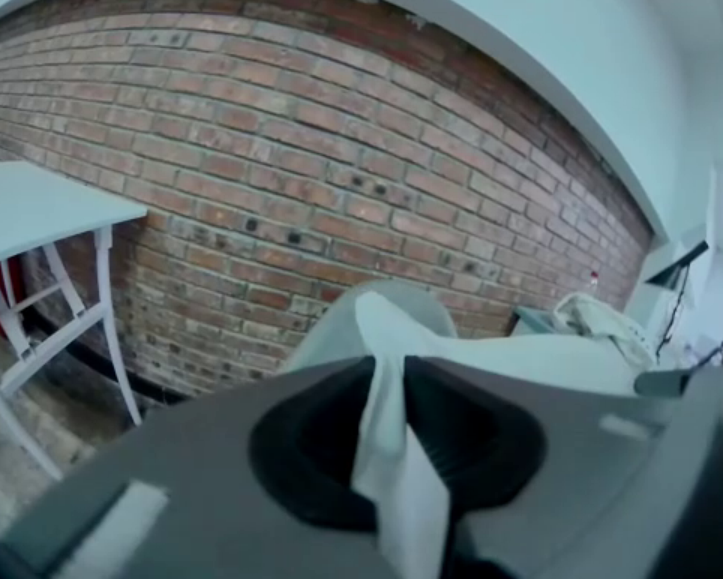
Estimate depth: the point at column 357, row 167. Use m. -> Close to 0.492 metres.
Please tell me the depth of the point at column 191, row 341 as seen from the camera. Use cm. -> It's roughly 64.3 centimetres from the lens.
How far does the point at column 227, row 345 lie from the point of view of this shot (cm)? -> 66.1 centimetres, roughly.
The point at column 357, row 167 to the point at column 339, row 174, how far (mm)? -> Straight line: 48 millimetres.
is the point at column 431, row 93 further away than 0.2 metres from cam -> yes
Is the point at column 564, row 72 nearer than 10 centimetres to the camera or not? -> no
